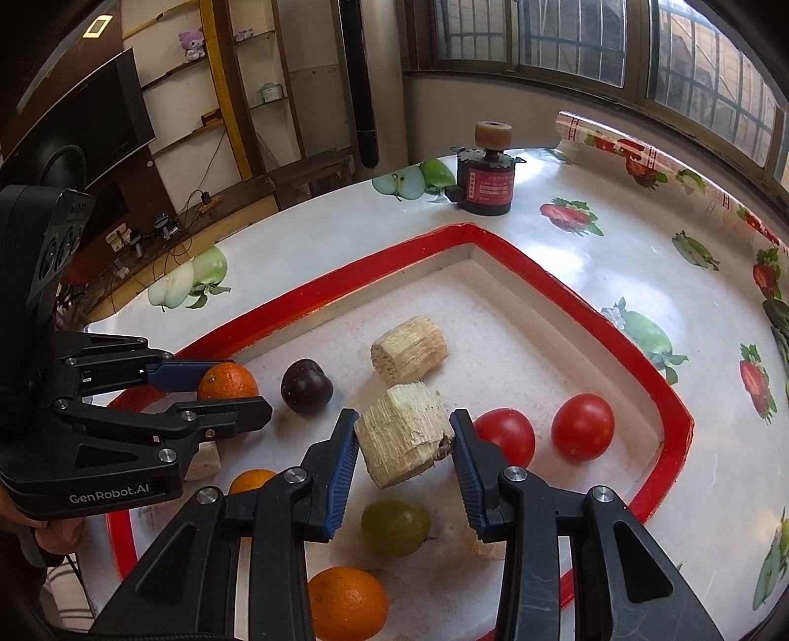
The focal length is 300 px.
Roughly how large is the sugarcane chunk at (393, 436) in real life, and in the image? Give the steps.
Actual size: about 3.5 cm
Endpoints: (362, 452), (447, 409)
Size in pixels = sqrt((447 - 362)^2 + (452 - 409)^2) = 95 px
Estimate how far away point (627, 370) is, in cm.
13.5
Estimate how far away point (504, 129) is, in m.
0.205
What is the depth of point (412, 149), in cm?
179.8
